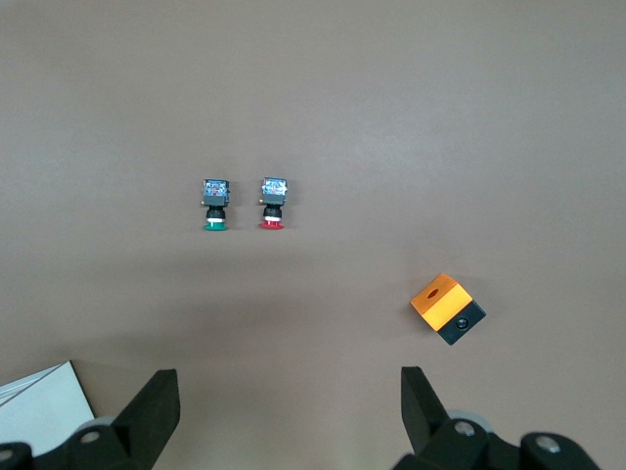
The camera sees point (416, 255) at a depth of 61.9 centimeters.
The camera sees point (125, 403) at a depth of 65.6 centimeters.
The camera sees point (582, 82) at a depth of 58.1 centimeters.
The camera sees point (365, 89) at a depth of 58.8 centimeters.
The camera sees point (472, 330) at a depth of 63.4 centimeters.
The camera sees point (52, 335) at a depth of 64.3 centimeters.
As the crow flies, point (125, 403) to point (110, 372) is 6.2 centimeters.
Point (110, 372) sits 65.0 centimeters from the camera.
